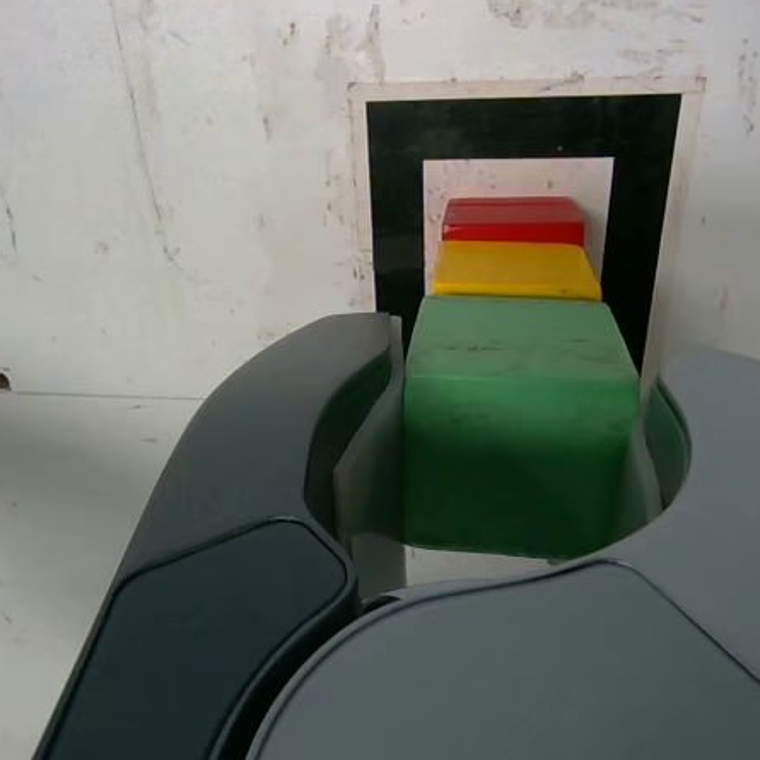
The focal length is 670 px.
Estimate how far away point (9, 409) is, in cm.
29.2
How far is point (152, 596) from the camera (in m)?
0.070
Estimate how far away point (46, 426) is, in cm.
29.4
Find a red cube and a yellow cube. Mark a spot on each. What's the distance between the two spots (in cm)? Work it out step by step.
Red cube: pixel (475, 217), depth ≈ 19.4 cm
Yellow cube: pixel (472, 268), depth ≈ 15.9 cm
Difference in the image plane ≈ 2.3 cm
Depth difference = 19.4 - 15.9 = 3.5 cm
Distance = √(difference in the image plane² + depth difference²) = √(2.3² + 3.5²) = 4.2 cm
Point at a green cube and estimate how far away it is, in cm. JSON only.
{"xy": [520, 386], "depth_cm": 10.8}
